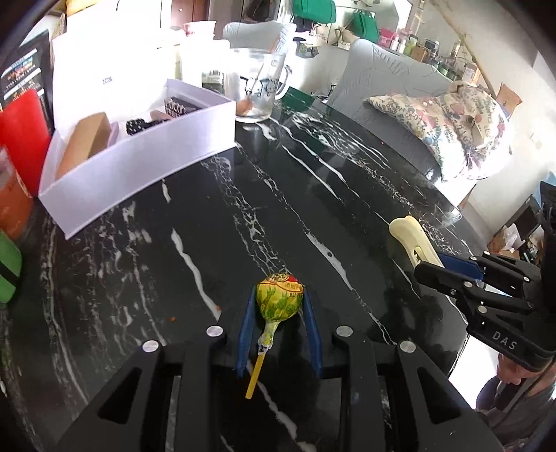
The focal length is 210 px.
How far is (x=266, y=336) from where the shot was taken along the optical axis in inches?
4.47

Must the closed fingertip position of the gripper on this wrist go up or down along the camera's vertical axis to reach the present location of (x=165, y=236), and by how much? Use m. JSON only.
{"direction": "up", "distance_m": 0.034}

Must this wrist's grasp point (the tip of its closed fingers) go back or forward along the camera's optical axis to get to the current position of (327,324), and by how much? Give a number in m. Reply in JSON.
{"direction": "back", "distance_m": 0.047}

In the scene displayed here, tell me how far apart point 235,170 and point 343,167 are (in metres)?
0.131

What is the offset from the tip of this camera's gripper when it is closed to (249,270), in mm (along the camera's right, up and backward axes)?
(-20, 10, -21)

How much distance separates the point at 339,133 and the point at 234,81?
181mm

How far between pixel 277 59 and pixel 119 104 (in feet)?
0.884

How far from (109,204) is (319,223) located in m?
0.204

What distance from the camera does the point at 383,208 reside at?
0.703 feet

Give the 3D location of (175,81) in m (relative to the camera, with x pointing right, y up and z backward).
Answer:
(-0.169, 0.255, -0.256)

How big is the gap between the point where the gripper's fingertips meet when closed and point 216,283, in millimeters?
43

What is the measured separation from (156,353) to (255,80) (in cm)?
29.3

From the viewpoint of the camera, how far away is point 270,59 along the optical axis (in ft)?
0.662

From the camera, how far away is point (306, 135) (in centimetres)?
28.2

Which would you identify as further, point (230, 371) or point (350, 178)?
point (350, 178)

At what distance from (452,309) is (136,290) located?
0.281m

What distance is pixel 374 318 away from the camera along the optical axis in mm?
141

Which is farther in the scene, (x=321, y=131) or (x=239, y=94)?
(x=321, y=131)

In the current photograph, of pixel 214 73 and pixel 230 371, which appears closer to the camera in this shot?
pixel 230 371

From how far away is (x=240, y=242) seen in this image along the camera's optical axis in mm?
164

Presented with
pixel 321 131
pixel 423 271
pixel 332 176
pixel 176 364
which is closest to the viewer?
pixel 176 364

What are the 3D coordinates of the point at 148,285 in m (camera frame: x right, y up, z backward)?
(-0.092, -0.036, -0.131)

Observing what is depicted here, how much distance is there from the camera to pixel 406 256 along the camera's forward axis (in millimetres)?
180

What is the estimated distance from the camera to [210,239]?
16.2 cm

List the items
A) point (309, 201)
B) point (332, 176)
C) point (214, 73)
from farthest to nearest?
1. point (214, 73)
2. point (332, 176)
3. point (309, 201)

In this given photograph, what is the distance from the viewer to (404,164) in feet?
0.953

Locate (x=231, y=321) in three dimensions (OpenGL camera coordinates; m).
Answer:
(-0.020, -0.038, -0.088)
